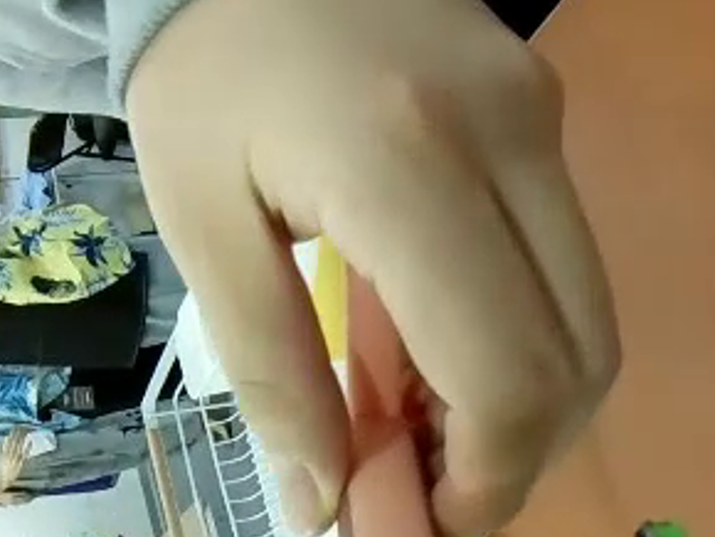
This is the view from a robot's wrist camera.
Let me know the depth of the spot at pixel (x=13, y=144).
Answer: Estimated at 4.82 m.
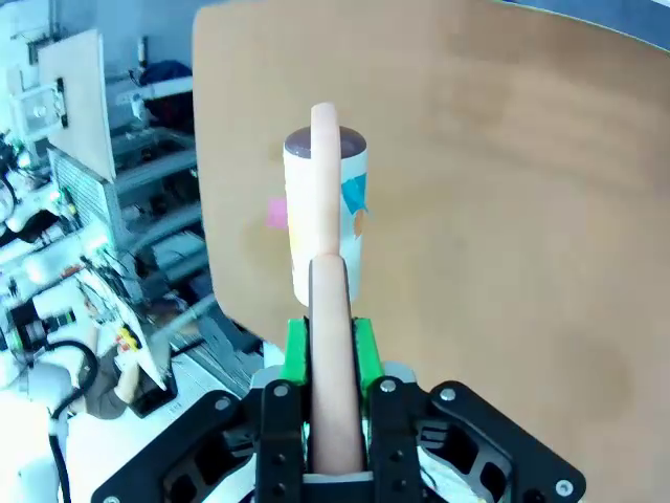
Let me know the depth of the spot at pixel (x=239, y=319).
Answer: Estimated at 0.74 m.
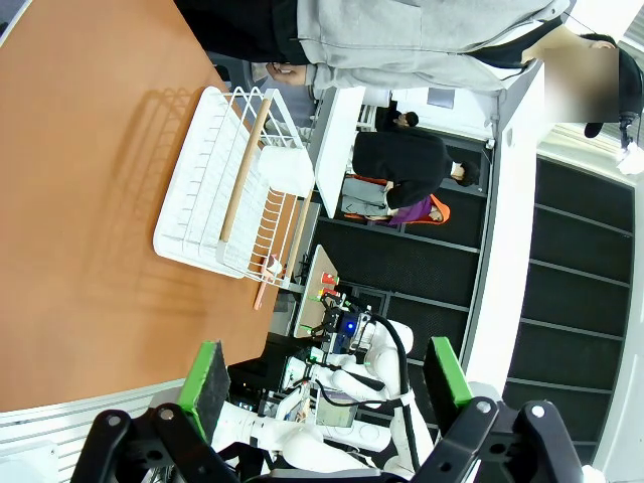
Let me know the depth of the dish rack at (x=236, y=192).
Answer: Estimated at 0.66 m.
